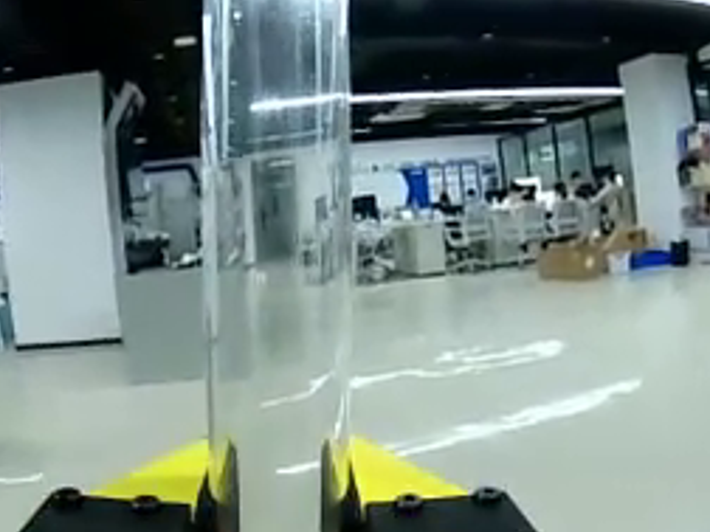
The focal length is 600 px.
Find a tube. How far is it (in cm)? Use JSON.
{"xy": [271, 49], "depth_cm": 8.6}
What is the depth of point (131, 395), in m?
3.434
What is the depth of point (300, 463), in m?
0.086
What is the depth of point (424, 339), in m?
3.995
